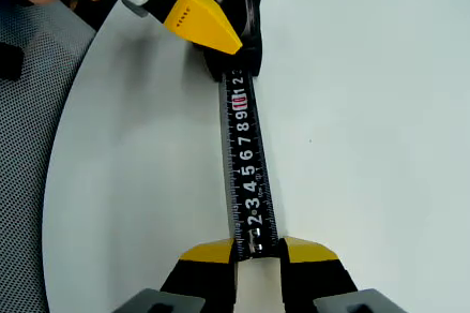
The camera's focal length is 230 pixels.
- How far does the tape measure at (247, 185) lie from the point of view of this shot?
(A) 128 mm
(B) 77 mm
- (A) 128 mm
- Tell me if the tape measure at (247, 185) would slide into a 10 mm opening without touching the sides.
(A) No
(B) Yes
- (A) No
